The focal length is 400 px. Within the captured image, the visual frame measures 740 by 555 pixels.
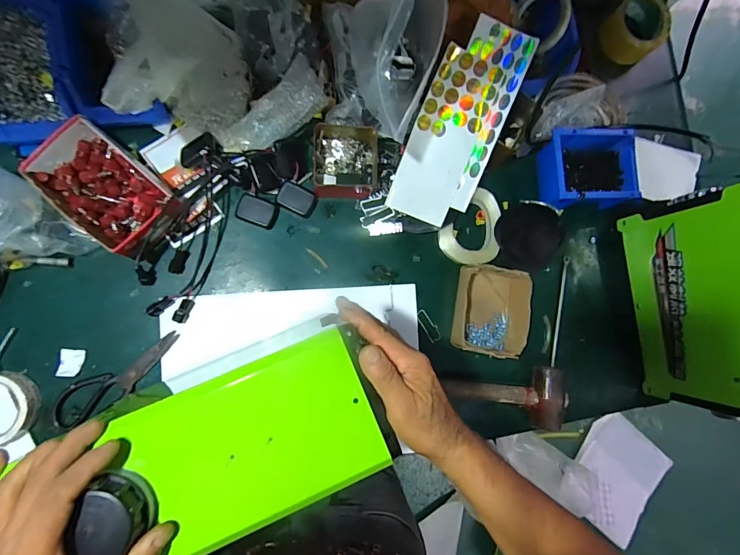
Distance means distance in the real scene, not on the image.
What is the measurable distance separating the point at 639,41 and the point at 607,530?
1543 millimetres

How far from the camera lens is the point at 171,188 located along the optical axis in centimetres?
63.5

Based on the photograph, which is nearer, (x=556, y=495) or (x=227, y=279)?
(x=227, y=279)

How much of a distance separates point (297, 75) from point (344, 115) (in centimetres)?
9.2

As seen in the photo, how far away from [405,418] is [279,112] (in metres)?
0.47

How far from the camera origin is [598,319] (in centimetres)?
67.9

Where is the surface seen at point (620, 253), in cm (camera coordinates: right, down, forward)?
(43.1, -4.0, 67.5)

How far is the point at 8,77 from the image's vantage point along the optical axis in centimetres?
57.1

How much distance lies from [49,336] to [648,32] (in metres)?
1.11

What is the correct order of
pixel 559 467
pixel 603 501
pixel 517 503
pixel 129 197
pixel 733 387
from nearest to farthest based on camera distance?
pixel 517 503, pixel 733 387, pixel 129 197, pixel 559 467, pixel 603 501

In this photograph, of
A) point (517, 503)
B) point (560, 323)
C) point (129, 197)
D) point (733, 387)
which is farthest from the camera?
point (560, 323)

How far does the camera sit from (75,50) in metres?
0.57

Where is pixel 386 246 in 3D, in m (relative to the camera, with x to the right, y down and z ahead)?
(0.027, -0.049, 0.648)

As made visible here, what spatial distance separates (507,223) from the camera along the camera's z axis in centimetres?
64.9

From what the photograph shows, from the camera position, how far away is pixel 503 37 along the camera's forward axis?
582 mm

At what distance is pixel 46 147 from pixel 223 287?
29.4 cm

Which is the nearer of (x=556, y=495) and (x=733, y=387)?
(x=733, y=387)

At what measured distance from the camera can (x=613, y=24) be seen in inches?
27.33

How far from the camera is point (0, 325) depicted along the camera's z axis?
0.58 m

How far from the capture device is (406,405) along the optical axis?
1.118 feet

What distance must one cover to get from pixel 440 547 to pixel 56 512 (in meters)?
1.34

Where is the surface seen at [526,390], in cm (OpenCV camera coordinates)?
(25.1, 18.1, 62.4)

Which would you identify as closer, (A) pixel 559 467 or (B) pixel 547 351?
(B) pixel 547 351
